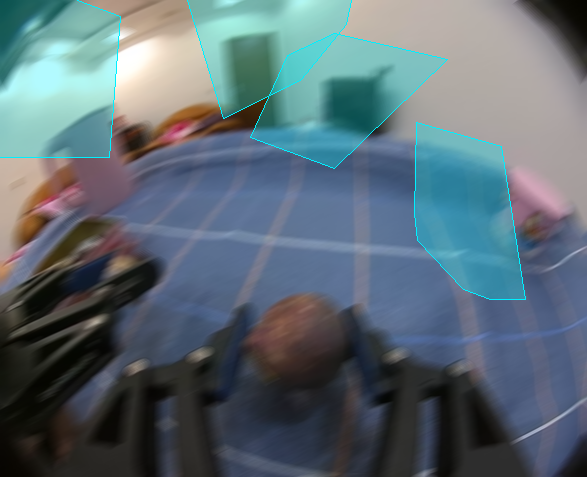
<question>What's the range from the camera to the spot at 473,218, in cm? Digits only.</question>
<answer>23.2</answer>
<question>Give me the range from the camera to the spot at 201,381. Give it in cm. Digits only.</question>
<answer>6.4</answer>
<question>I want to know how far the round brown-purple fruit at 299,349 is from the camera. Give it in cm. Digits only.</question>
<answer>8.3</answer>
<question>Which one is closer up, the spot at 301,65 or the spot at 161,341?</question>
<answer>spot at 161,341</answer>
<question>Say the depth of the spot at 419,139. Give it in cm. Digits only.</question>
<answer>108.4</answer>
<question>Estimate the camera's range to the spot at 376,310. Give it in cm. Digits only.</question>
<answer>15.3</answer>
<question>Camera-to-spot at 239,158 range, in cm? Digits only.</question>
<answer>33.0</answer>
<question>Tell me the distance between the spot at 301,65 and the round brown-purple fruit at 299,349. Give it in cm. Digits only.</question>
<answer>345.1</answer>
